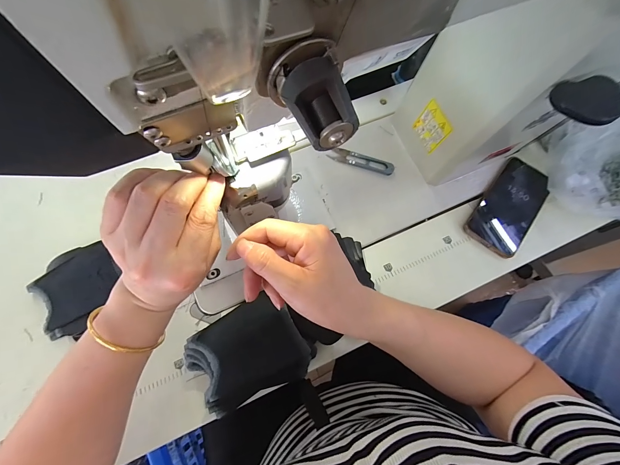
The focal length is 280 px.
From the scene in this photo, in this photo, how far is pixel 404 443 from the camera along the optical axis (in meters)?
0.214

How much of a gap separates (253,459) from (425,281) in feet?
1.189

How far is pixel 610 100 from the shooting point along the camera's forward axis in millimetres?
240

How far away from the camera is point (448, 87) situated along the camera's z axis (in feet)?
1.078

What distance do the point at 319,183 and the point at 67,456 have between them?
0.372 m

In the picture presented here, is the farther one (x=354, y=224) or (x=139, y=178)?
(x=354, y=224)

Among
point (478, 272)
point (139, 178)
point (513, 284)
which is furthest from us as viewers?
point (513, 284)

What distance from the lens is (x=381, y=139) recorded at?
0.448 m

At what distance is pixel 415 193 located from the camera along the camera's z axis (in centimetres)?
43.0

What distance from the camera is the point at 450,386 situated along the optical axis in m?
0.281

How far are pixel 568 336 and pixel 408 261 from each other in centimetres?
55.7

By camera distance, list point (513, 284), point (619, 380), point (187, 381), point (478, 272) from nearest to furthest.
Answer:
point (187, 381), point (478, 272), point (619, 380), point (513, 284)

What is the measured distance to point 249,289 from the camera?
23.6 cm

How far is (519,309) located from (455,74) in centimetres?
52.1

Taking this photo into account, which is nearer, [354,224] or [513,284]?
[354,224]

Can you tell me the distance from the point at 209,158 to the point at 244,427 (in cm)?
41.9

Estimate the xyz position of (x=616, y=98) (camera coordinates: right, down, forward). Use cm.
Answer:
(25.8, -11.3, 23.6)

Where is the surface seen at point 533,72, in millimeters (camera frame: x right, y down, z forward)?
(190, -136, 238)

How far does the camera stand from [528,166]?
449mm

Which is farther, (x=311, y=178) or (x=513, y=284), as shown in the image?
(x=513, y=284)

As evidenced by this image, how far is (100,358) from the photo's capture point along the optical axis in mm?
220

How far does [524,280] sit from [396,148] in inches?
41.96

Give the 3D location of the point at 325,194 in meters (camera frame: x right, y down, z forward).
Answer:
(0.023, -0.056, 0.416)
